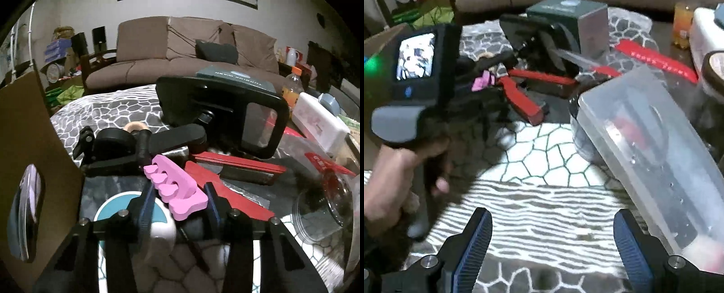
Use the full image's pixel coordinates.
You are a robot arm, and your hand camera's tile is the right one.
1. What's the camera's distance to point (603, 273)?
195 mm
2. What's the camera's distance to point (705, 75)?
217 mm
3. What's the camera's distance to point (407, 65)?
217 mm
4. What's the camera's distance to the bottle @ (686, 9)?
362 mm
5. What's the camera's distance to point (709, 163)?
175 mm
